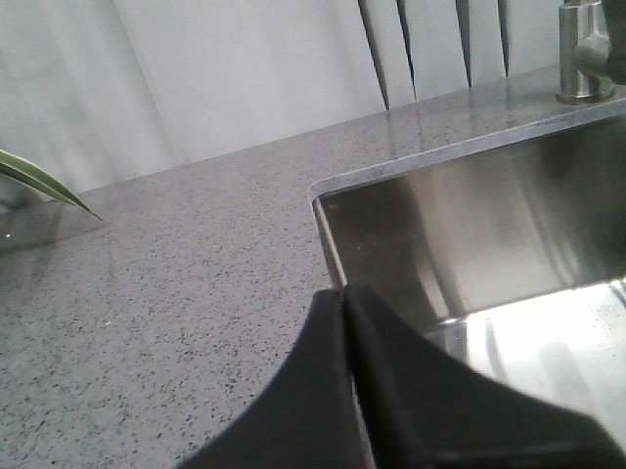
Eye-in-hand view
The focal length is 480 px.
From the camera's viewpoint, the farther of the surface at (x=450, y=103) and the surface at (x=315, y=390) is the surface at (x=450, y=103).
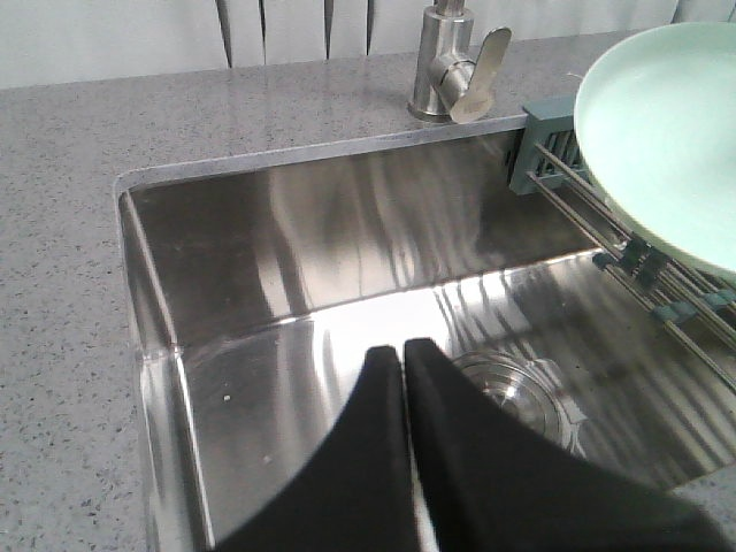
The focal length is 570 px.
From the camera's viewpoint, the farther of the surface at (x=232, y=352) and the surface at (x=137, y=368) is the surface at (x=232, y=352).
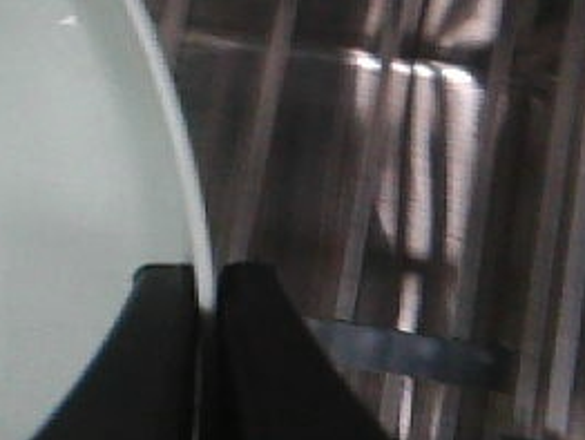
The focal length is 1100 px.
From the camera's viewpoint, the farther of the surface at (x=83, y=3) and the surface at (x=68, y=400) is the surface at (x=83, y=3).
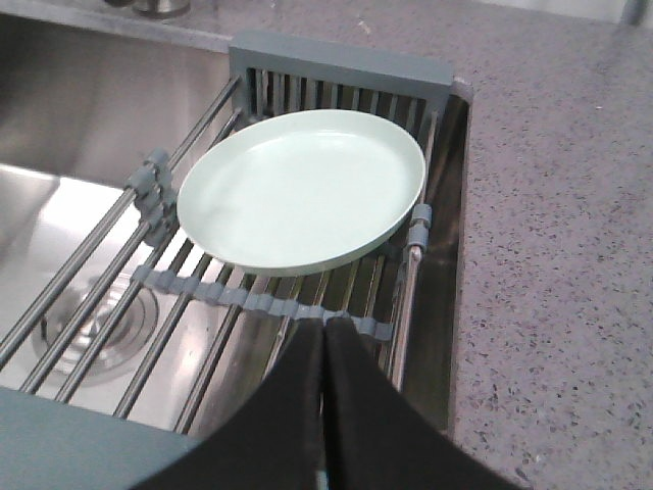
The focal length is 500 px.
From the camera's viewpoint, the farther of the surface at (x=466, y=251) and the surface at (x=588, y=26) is the surface at (x=588, y=26).
